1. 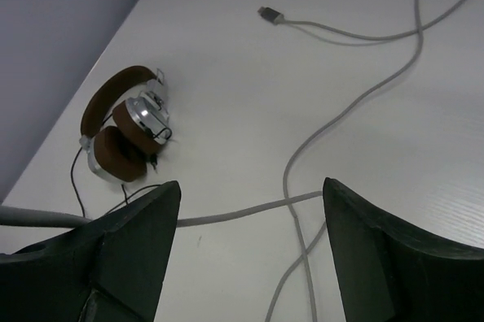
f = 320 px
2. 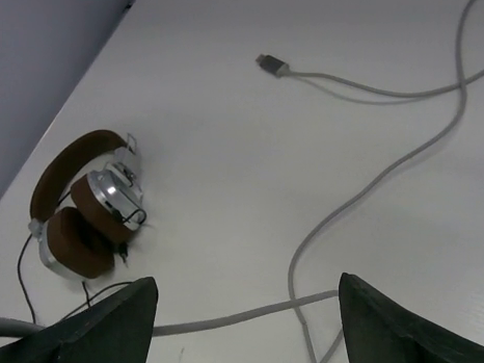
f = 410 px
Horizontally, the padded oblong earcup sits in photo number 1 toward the left.
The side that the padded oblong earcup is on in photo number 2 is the left.
